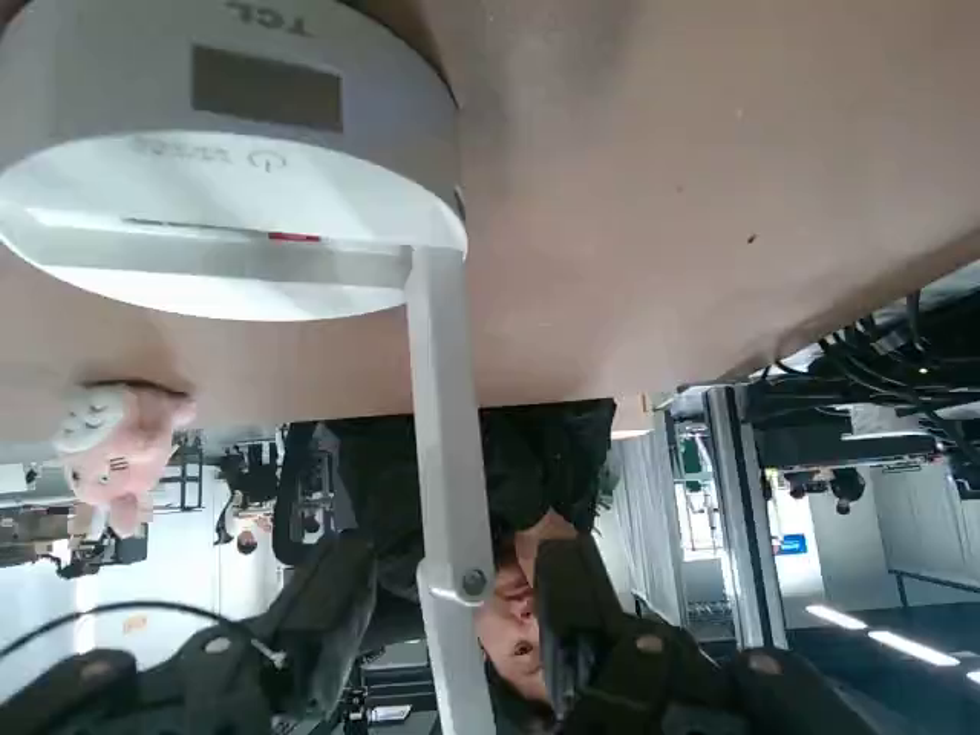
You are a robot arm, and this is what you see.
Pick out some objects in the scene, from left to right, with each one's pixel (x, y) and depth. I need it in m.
- pink plush toy: [114, 444], 0.417 m
- white desk lamp: [271, 160], 0.120 m

